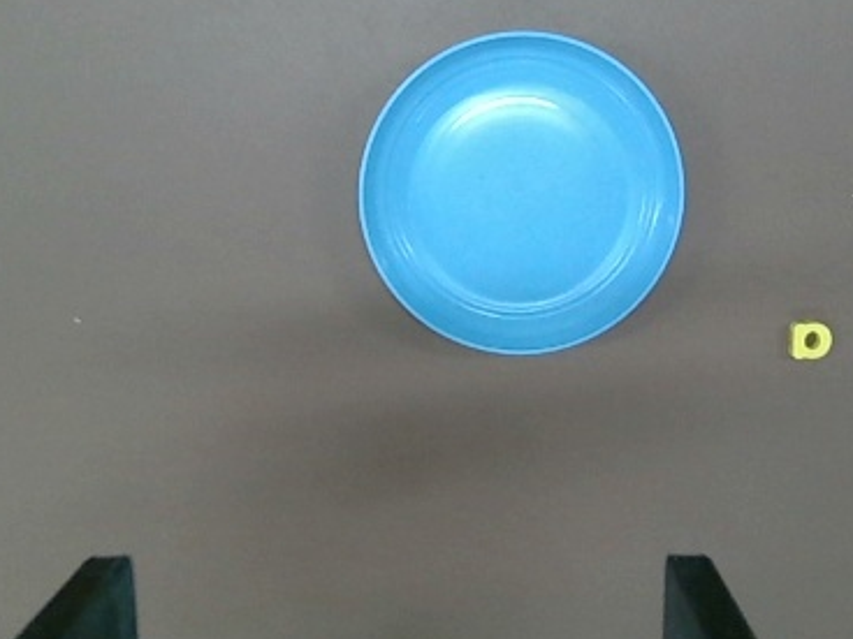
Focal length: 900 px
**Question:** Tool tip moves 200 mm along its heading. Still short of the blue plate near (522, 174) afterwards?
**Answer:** yes

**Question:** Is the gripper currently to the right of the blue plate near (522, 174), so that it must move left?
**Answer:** no

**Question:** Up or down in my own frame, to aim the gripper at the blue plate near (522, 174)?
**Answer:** up

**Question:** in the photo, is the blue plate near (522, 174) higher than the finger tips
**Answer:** yes

